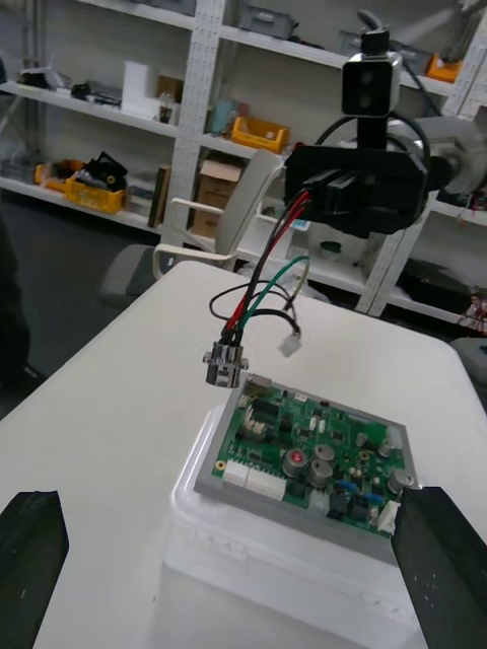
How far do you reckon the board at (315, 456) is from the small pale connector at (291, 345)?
~48 centimeters
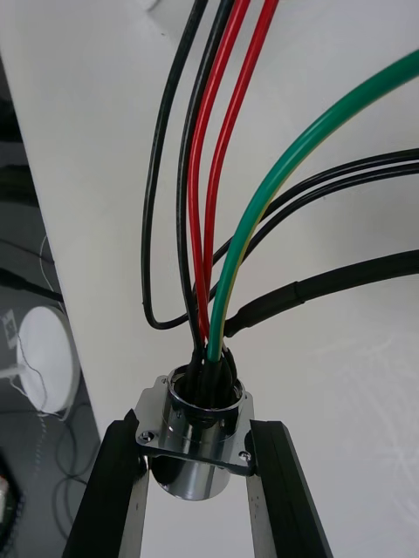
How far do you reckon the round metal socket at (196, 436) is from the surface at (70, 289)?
~33 centimeters
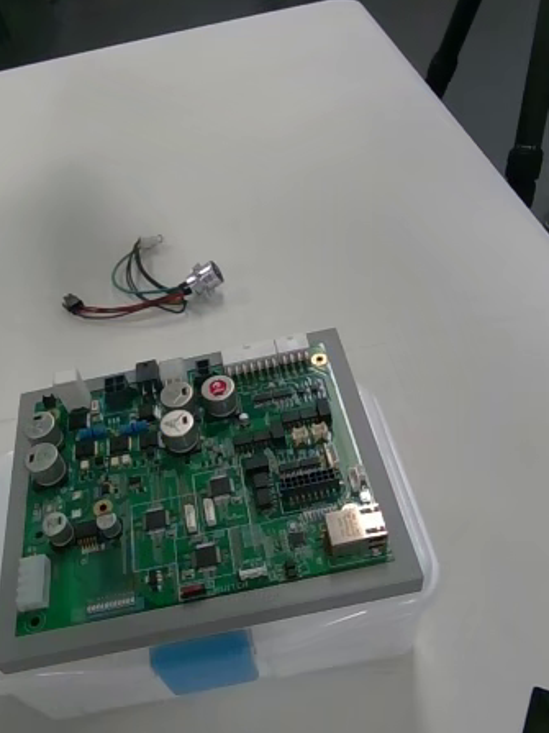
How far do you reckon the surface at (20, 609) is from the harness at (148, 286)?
~43 centimeters
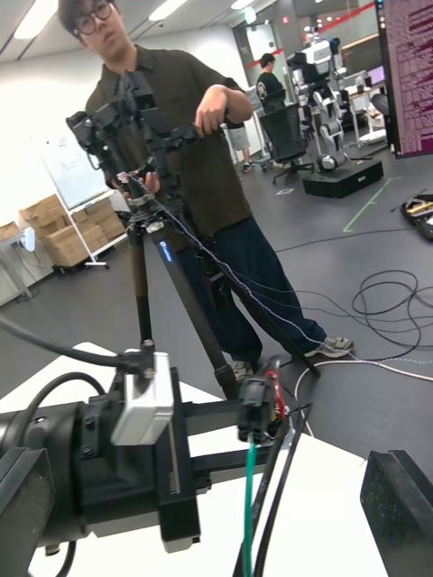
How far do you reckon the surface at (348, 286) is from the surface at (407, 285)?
~33 centimeters
